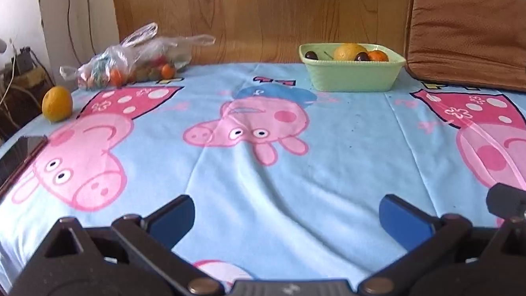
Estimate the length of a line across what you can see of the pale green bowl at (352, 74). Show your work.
Actual span ≈ 15.5 cm
Opposite edges: (306, 67), (402, 67)
Span in the image = 402 − 306 = 96 px
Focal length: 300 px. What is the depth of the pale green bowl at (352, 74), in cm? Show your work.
Depth = focal length × actual span ÷ span in the image = 300 × 15.5 ÷ 96 = 48.4 cm
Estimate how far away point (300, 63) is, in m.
0.67
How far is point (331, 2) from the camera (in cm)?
61.3
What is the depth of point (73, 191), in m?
0.26
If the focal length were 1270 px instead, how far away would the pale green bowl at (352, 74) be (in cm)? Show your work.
Depth = focal length × actual span ÷ span in the image = 1270 × 15.5 ÷ 96 = 205.1 cm
